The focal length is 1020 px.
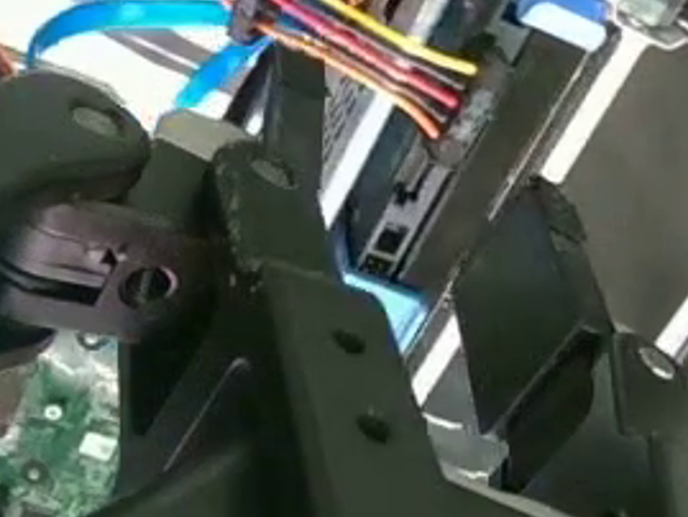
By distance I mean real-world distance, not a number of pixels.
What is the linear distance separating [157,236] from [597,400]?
0.052 m

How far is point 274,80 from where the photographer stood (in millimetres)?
146

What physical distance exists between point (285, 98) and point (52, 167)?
1.97 inches

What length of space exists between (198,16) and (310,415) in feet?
0.573

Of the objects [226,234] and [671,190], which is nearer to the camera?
[226,234]

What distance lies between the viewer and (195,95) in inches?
11.47

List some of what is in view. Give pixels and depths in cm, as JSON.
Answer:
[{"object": "disk", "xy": [428, 185], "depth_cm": 21.7}]

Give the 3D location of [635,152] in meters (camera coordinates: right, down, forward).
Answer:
(0.087, -0.032, 0.303)

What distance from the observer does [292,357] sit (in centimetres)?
8.4

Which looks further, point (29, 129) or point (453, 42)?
point (453, 42)

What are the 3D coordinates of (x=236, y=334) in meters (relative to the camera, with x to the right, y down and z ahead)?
(-0.010, 0.007, 0.097)

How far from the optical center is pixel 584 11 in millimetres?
192

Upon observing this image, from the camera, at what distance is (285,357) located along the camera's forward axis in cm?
8.4

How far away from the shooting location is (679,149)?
27.7cm

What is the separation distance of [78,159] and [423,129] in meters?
0.121

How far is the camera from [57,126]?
10.2 centimetres

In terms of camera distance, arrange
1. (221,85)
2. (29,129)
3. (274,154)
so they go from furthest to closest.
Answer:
(221,85) > (274,154) > (29,129)

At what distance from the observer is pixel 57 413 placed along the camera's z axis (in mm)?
408
